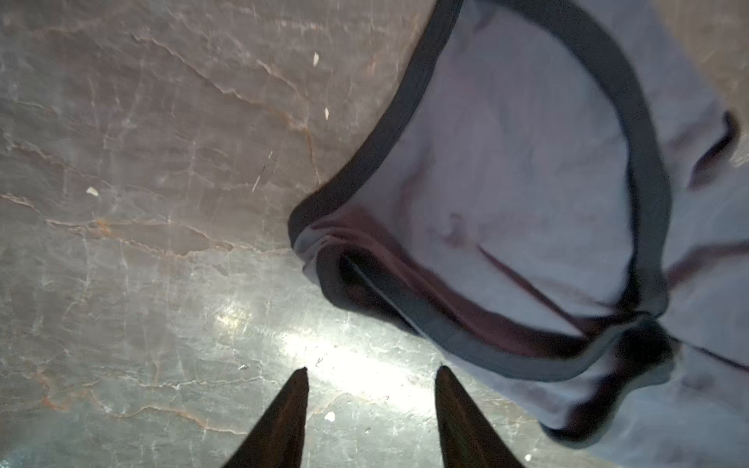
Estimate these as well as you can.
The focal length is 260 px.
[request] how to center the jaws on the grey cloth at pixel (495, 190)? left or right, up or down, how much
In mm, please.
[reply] right: 81 mm and up: 32 mm
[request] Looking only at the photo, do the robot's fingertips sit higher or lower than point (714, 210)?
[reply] lower
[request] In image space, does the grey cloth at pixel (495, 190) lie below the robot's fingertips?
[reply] no
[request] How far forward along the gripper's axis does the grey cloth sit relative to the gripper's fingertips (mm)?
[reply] 103 mm
